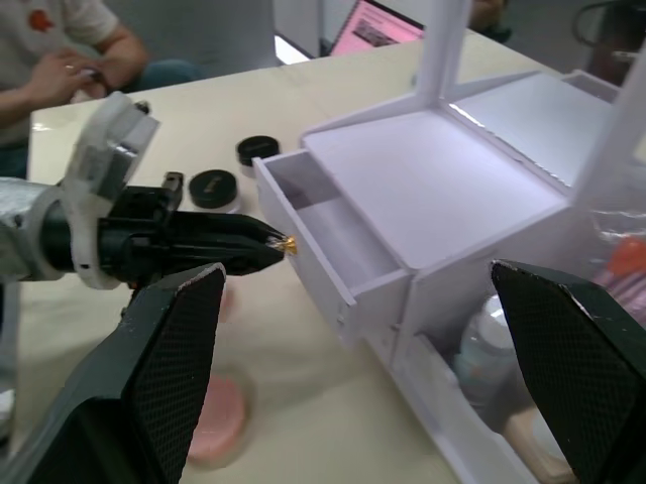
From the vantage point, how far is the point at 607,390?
0.204ft

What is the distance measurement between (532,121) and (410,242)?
16.1 centimetres

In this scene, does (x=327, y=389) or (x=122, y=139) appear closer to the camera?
(x=122, y=139)

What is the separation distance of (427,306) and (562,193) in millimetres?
110

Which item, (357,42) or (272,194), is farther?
(357,42)

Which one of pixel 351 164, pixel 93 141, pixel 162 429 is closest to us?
pixel 162 429

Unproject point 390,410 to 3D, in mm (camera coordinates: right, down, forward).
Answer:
(46, 121, 280)

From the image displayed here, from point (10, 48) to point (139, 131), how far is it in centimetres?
85.7

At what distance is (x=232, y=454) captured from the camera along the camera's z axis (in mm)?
258

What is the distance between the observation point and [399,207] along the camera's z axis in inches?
9.83

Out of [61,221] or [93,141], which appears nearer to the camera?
[93,141]

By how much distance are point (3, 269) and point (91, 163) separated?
0.342 feet

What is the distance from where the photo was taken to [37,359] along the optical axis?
30.2 centimetres

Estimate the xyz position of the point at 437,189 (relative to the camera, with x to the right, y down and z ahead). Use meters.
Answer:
(0.074, -0.034, 0.261)

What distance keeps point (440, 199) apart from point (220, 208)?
0.784ft

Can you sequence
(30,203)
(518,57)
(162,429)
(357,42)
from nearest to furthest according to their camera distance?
(162,429), (30,203), (518,57), (357,42)

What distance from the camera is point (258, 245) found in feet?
0.813

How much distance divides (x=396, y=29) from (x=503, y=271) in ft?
3.613

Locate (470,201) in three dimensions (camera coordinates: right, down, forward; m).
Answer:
(0.093, -0.025, 0.252)

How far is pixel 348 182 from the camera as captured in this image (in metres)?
0.268

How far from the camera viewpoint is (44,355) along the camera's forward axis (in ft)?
1.000

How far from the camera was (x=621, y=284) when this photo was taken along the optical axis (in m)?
0.250

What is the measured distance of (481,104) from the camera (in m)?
0.333
